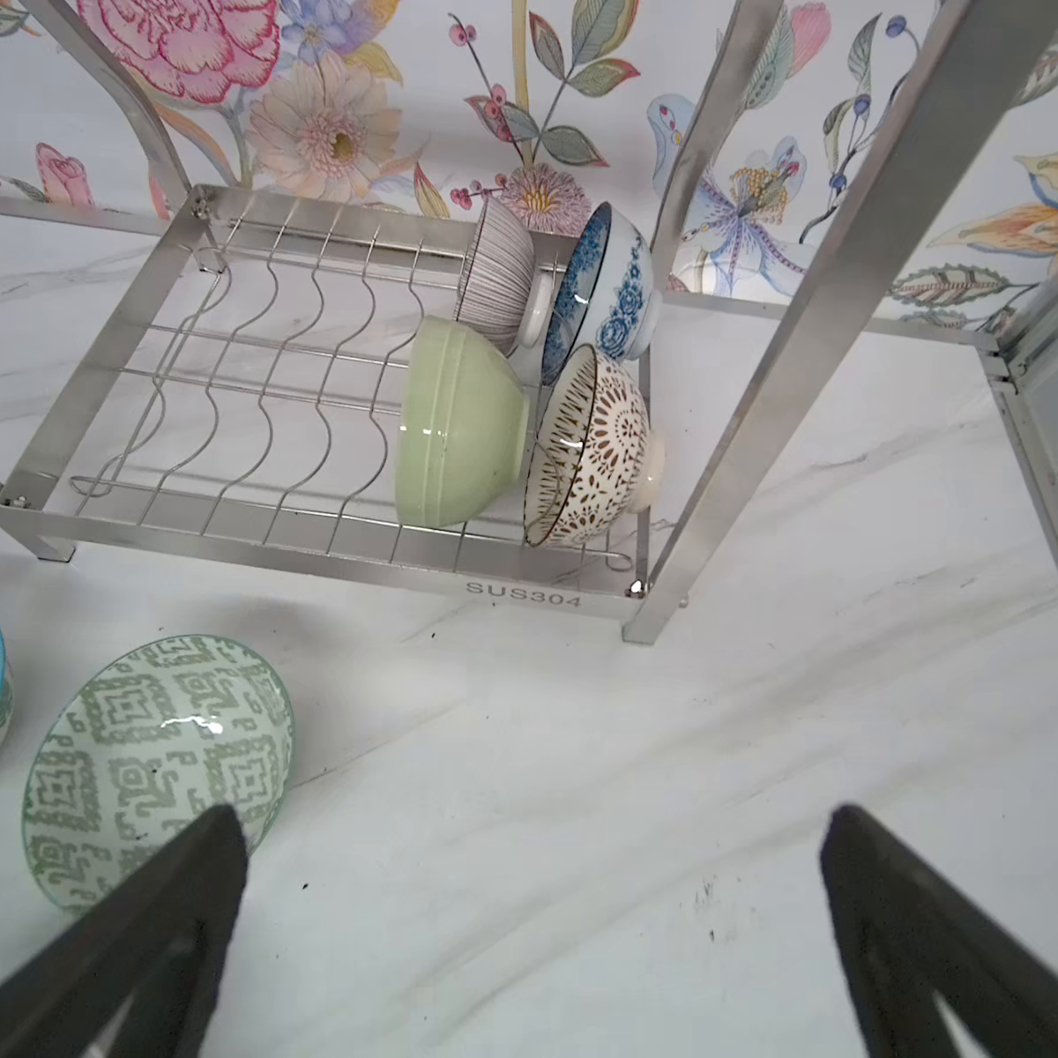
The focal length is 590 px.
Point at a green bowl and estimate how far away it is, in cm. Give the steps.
Pixel: (465, 402)
Edges: (401, 418), (524, 436)
Size in the image = sqrt((524 - 401)**2 + (436 - 418)**2) = 124 px
Real size ~ 6.8 cm
Distance from the camera = focal length * real size / size in the image = 590 * 6.8 / 124 = 32.4 cm
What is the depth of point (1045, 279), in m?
0.525
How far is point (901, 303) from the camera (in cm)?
56.7
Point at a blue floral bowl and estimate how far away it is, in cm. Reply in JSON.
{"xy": [607, 302], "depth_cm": 35.9}
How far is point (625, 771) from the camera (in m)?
0.342
